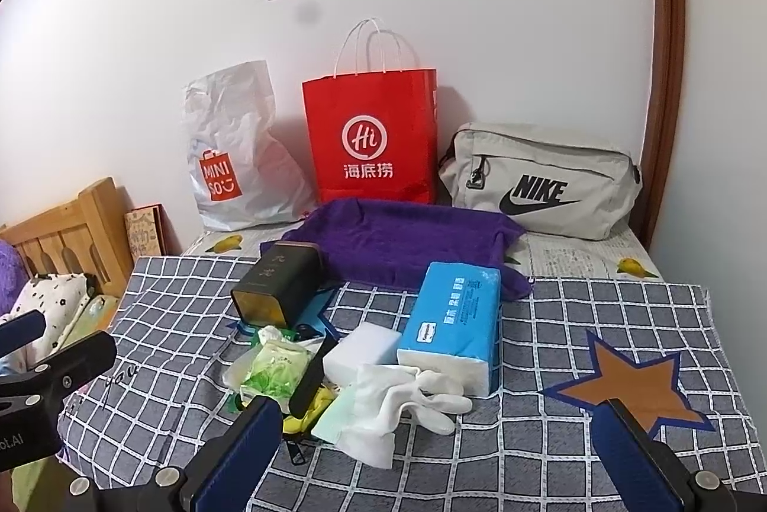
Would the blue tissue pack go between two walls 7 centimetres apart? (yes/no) No.
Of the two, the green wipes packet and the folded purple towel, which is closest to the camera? The green wipes packet.
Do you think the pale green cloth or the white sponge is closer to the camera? The pale green cloth.
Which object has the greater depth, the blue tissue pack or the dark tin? The dark tin.
